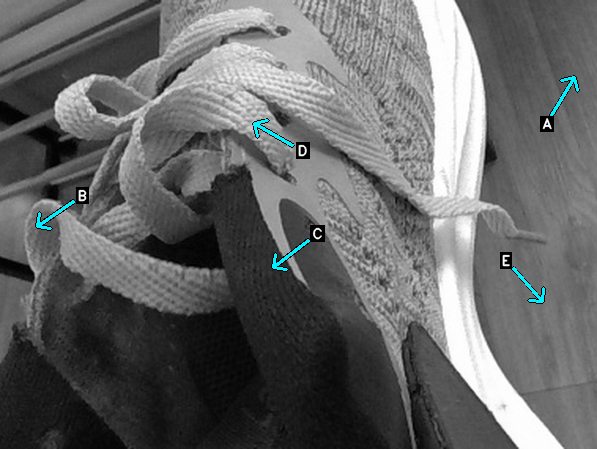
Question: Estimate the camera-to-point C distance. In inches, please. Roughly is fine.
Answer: 3 in

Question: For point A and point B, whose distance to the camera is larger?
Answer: point A

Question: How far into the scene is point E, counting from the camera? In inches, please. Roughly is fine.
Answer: 20 in

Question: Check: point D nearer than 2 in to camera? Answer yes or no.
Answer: no

